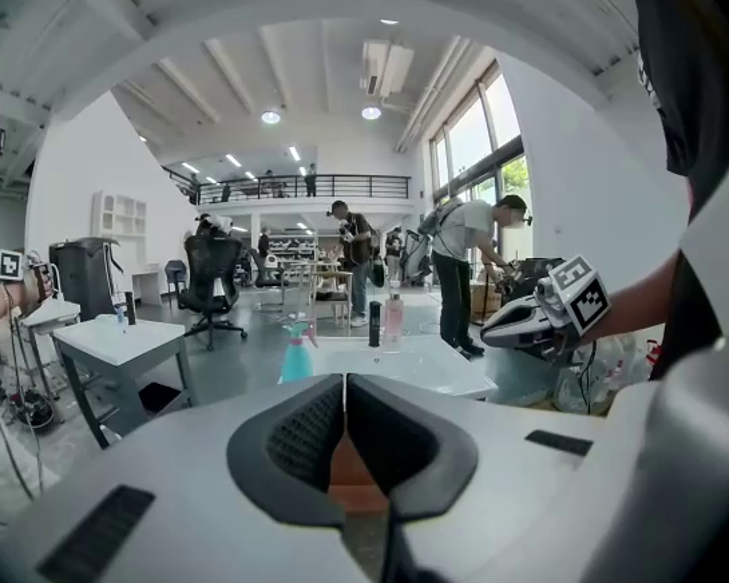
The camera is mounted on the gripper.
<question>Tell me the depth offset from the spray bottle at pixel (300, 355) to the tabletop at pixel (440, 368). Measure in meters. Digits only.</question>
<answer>0.16</answer>
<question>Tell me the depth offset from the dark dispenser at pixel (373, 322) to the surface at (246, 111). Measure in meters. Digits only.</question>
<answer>3.97</answer>
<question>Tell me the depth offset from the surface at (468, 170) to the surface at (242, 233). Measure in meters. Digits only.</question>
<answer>2.76</answer>
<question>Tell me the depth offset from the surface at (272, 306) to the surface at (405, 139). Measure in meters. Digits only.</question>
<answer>2.31</answer>
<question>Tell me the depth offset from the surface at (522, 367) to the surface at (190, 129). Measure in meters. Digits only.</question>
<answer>2.99</answer>
